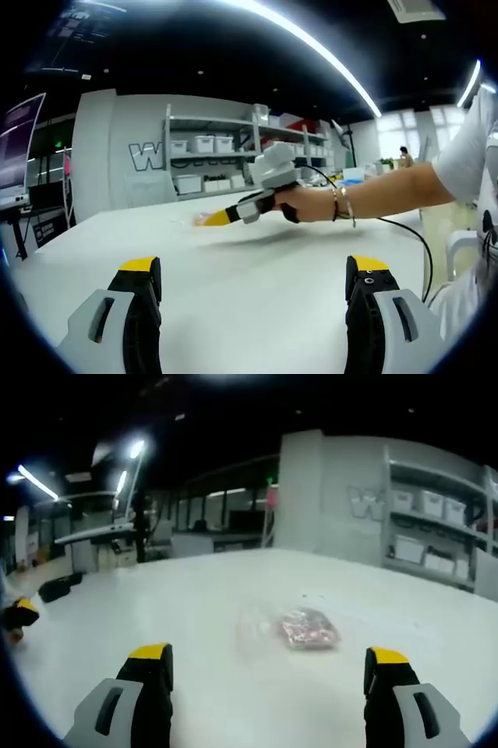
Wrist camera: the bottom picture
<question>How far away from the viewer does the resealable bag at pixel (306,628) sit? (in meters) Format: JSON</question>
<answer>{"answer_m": 0.188}</answer>
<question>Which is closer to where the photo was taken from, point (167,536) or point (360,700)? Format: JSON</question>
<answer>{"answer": "point (360,700)"}</answer>
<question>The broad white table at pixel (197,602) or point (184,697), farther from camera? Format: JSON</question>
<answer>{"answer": "broad white table at pixel (197,602)"}</answer>
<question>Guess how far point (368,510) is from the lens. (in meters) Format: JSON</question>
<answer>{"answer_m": 2.004}</answer>
